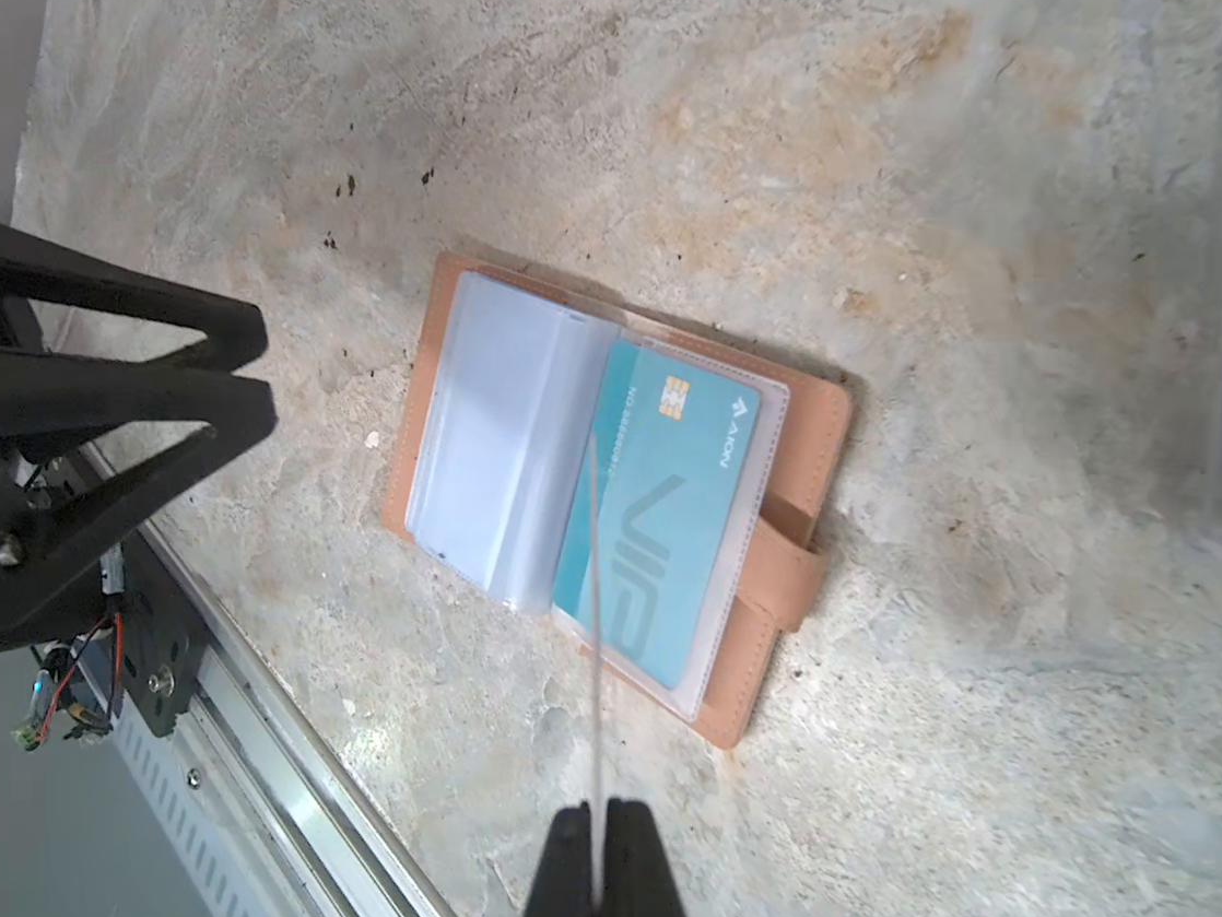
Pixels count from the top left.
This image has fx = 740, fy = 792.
(1) What is the true length of the teal credit card, not its size in pixels, in millimetres? Roughly is fine.
Solution: approximately 88 millimetres
